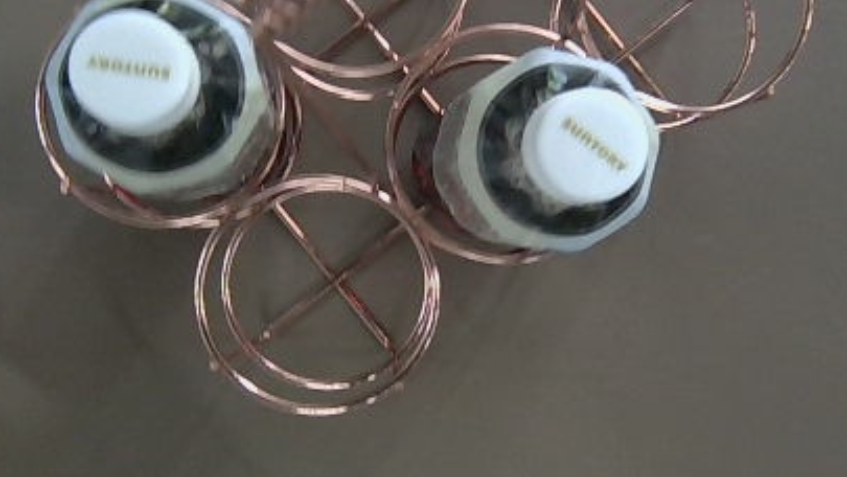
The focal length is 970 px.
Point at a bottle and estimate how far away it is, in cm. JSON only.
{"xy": [546, 151], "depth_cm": 26.7}
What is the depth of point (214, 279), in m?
0.41
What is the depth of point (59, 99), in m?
0.29
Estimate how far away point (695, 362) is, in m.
0.43
